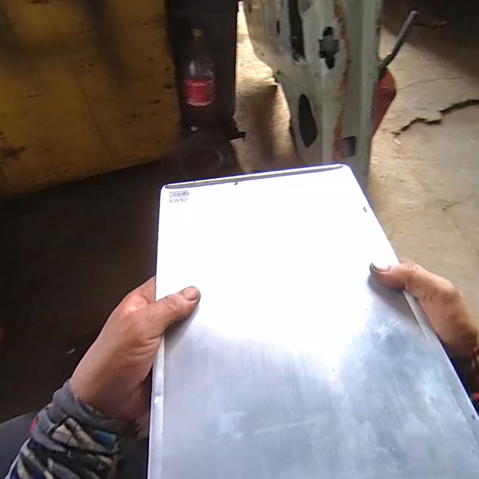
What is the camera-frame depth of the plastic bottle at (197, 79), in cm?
87.8
